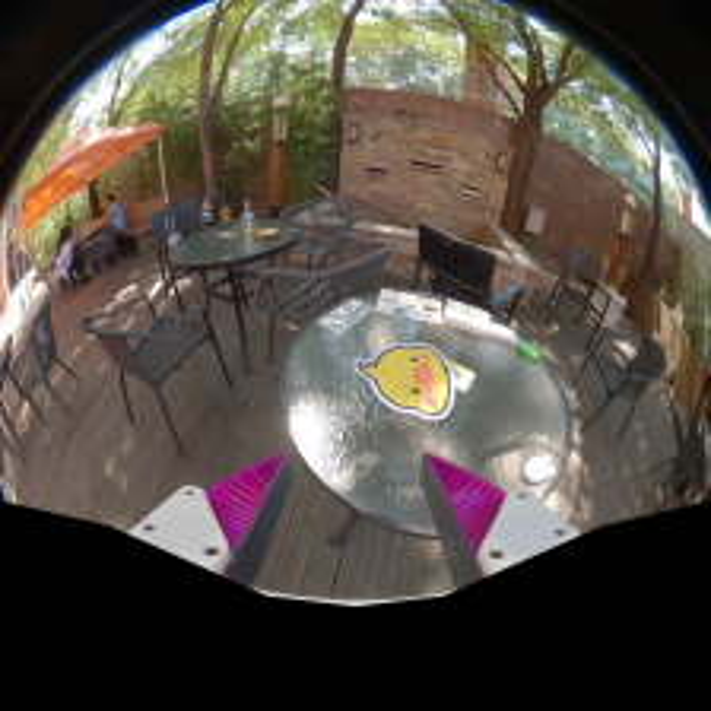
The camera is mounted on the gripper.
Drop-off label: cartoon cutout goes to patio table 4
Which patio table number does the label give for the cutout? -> table 4
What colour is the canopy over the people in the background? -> orange
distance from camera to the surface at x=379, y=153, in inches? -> 130.9 inches
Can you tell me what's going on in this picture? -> A gripper with two magenta-ribbed fingers faces a round glass table on a shady wooden patio, with chairs, trees, a stone wall and a few people sitting in the background.
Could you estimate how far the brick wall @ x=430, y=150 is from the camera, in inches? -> 123.5 inches
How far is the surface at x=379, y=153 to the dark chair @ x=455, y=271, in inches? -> 129.1 inches
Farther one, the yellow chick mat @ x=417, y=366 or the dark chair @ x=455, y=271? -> the dark chair
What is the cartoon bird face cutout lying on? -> a round glass-topped table
